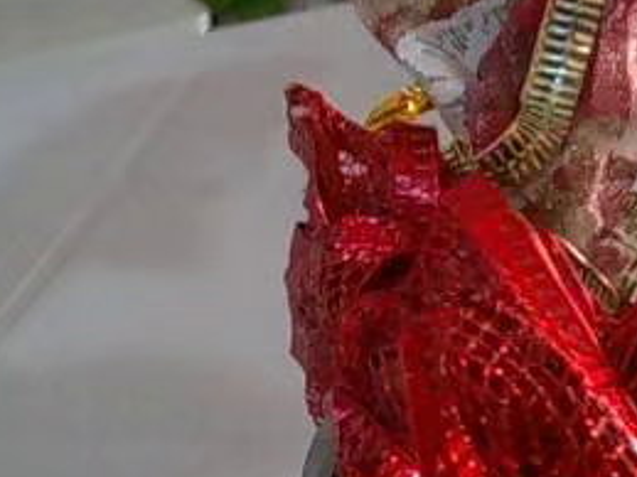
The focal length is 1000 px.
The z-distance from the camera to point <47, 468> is 7.4 inches.
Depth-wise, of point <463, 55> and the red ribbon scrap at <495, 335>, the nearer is the red ribbon scrap at <495, 335>.
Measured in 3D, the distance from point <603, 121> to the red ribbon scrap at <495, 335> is 1.1 inches.
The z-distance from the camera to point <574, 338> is 2.5 inches.
